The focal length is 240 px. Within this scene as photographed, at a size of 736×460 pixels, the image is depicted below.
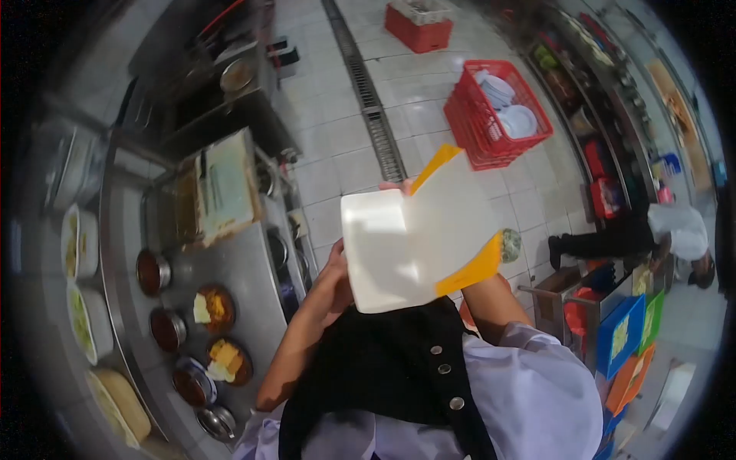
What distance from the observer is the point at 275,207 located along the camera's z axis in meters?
1.041

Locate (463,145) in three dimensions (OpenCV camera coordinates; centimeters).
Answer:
(65.1, -67.8, 152.8)

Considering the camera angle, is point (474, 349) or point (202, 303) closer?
point (474, 349)

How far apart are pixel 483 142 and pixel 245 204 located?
53.76 inches

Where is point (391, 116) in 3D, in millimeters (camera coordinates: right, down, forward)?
(138, -937, 1623)

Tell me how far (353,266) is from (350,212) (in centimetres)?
10.8

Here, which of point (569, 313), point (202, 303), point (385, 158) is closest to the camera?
point (202, 303)

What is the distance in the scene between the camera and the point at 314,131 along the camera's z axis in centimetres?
157.7

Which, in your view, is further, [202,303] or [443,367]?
[202,303]

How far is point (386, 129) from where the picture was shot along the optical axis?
1.629 meters

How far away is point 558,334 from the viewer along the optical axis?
98.4cm

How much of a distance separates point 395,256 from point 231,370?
754mm

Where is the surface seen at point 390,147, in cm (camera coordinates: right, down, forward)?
(12.7, -69.0, 167.8)

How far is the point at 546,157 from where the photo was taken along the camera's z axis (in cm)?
155.2

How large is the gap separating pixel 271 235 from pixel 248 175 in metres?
0.374

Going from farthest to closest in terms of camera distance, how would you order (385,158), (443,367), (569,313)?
(385,158)
(569,313)
(443,367)

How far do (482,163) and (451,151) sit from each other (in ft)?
4.426

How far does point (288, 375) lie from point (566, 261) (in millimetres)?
2105

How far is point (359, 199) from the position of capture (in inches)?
17.77

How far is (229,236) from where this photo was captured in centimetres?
70.2

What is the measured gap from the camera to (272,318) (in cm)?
68.9

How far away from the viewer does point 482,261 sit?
0.848 ft
